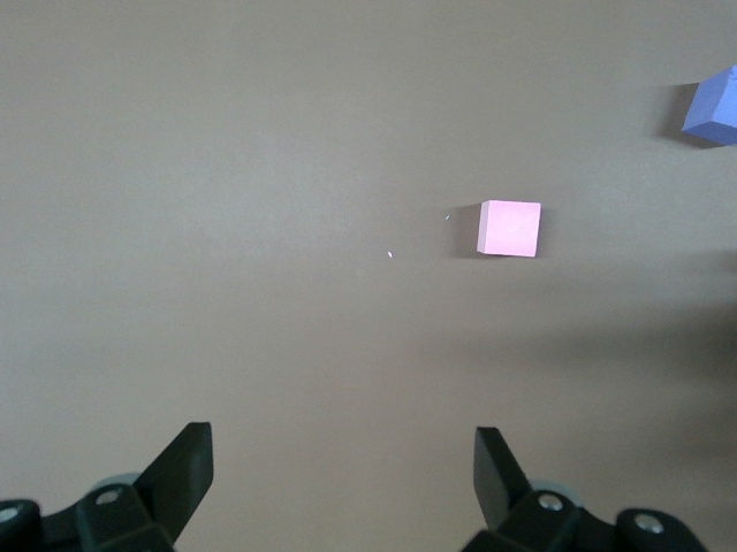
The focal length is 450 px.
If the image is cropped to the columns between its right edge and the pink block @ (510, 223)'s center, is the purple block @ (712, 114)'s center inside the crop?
yes
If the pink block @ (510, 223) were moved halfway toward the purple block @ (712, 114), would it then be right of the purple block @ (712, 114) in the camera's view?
no
